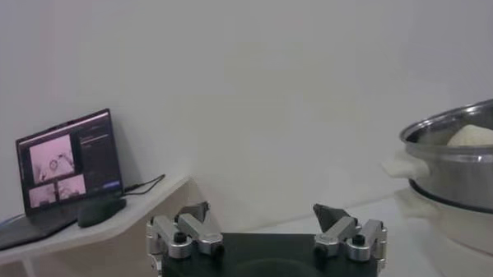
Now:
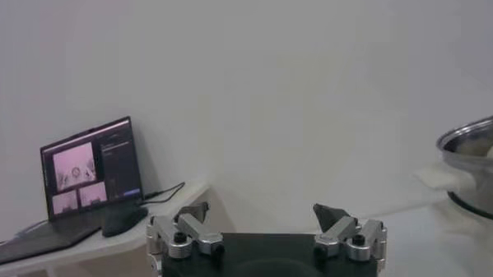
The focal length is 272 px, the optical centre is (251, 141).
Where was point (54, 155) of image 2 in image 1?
[31, 148]
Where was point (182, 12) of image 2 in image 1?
[162, 5]
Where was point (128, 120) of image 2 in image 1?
[108, 112]
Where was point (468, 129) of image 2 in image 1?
[429, 122]
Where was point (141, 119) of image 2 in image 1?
[122, 113]
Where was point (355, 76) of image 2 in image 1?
[332, 71]
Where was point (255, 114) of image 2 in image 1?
[235, 108]
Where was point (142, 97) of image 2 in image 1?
[122, 89]
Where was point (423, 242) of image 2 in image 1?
[391, 230]
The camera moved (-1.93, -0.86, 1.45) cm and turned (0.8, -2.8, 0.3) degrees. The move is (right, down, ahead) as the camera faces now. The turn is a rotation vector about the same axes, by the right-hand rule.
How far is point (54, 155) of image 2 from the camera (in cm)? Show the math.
Match in image 1: (31, 148)
Lens distortion: small
With the camera's turn undone = (31, 148) rotated by (-0.8, 2.8, -0.3) degrees = (52, 153)
Shift in x = 52 - 54 = -2 px, too small to triangulate
Estimated depth ≈ 89.4 cm
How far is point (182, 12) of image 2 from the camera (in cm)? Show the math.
Match in image 1: (162, 5)
Lens distortion: small
With the camera's turn undone = (162, 5) rotated by (-0.8, 2.8, -0.3) degrees = (176, 12)
Shift in x = 176 - 182 = -6 px, too small to triangulate
Estimated depth ≈ 76.2 cm
